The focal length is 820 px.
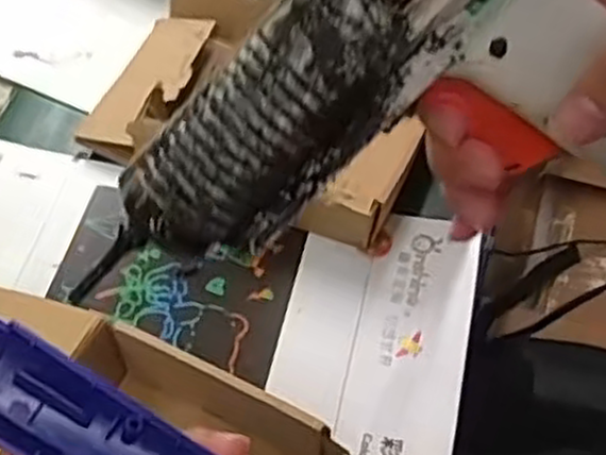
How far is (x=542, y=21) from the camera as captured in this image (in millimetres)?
247

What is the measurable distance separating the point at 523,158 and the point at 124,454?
174mm

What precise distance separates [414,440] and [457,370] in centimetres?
4.9

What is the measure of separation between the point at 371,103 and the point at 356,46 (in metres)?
0.021

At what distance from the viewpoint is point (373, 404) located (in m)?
0.452

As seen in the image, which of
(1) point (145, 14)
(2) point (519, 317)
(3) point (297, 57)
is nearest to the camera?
(3) point (297, 57)

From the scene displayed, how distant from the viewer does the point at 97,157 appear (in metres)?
0.552

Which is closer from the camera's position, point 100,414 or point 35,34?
point 100,414

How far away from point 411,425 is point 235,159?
0.253m

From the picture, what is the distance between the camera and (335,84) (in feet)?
0.775

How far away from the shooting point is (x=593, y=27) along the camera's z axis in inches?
10.00

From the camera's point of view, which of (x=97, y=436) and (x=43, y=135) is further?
(x=43, y=135)

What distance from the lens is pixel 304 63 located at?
0.765ft

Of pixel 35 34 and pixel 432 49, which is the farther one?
pixel 35 34

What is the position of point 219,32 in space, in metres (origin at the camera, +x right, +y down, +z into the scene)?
(-0.061, -0.142, 0.605)

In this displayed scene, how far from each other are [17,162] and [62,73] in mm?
80

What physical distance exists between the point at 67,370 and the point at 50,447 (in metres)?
0.028

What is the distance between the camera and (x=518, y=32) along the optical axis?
0.246 metres

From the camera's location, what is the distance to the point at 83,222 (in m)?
0.529

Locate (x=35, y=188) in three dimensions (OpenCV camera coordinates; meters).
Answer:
(-0.175, -0.025, 0.542)

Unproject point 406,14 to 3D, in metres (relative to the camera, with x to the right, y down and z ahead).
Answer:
(0.030, -0.061, 0.236)

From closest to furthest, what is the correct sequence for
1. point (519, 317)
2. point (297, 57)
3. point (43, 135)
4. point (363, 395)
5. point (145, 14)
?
point (297, 57)
point (363, 395)
point (43, 135)
point (145, 14)
point (519, 317)

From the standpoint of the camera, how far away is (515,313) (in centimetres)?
91.1
